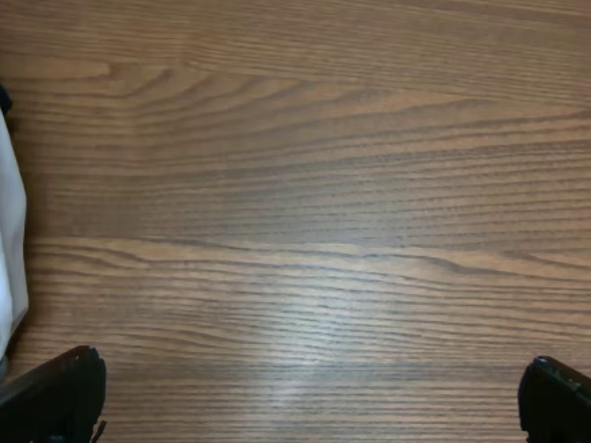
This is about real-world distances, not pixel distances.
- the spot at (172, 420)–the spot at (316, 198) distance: 6.0 inches.
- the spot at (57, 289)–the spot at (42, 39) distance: 6.7 inches.
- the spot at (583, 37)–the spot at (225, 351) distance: 15.0 inches.
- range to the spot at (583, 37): 14.1 inches.
